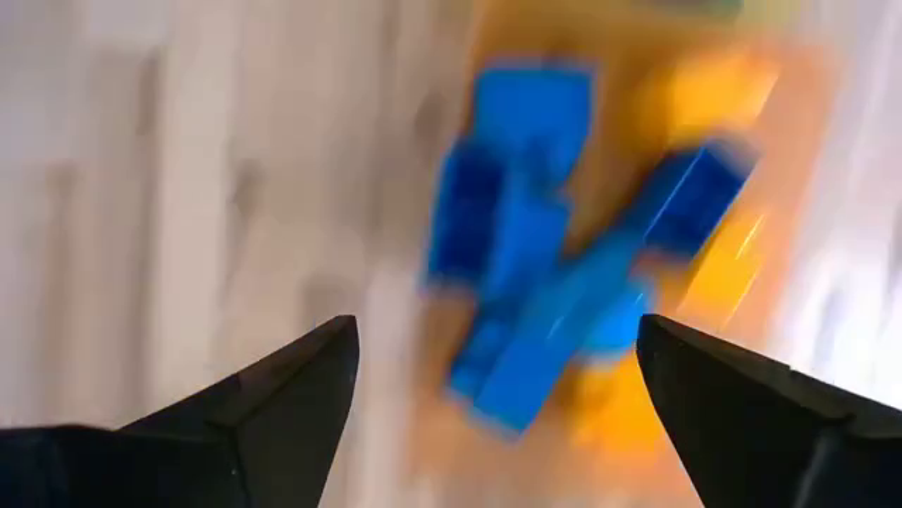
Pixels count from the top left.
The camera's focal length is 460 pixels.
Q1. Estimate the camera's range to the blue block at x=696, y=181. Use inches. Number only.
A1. 9.5

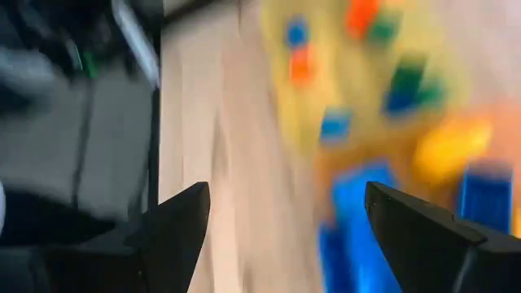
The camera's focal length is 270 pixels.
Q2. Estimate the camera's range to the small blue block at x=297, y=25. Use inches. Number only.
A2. 17.2

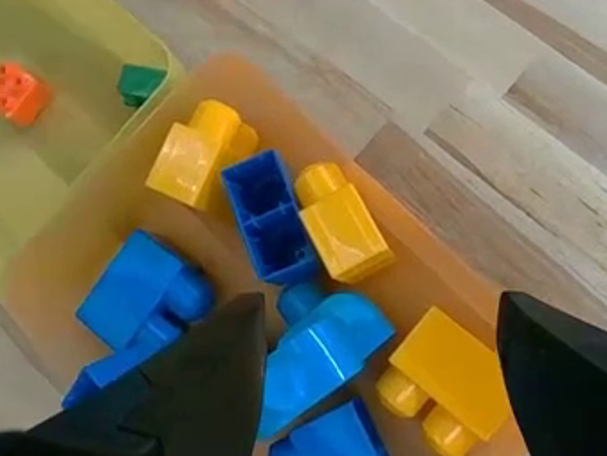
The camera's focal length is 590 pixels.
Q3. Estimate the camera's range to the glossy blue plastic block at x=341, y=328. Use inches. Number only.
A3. 11.8

